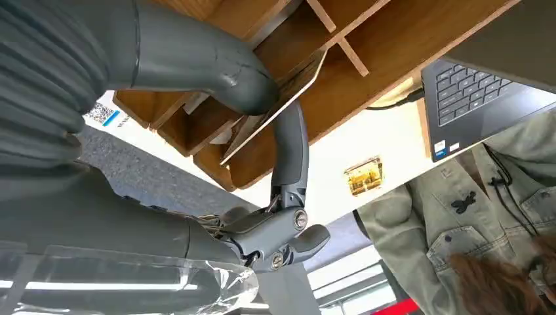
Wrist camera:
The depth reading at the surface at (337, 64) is 15.8 centimeters.
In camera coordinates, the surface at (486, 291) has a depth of 58.8 centimeters.
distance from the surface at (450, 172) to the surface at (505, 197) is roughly 12.4 centimeters
